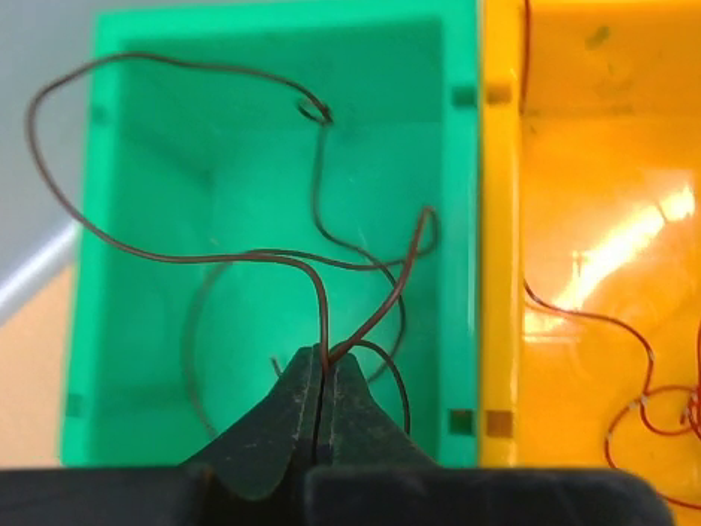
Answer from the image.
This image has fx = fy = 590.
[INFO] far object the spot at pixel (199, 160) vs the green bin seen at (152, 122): The spot at pixel (199, 160).
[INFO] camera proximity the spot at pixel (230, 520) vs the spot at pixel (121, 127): The spot at pixel (230, 520).
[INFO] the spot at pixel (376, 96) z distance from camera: 21.4 centimetres.
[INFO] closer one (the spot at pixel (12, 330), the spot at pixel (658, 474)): The spot at pixel (658, 474).
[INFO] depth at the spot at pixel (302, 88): 21.1 centimetres.
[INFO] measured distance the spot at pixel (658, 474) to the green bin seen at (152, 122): 21.8 centimetres.
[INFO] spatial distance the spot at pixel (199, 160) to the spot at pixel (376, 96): 7.7 centimetres.
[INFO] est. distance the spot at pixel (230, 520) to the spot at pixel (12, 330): 26.6 centimetres.
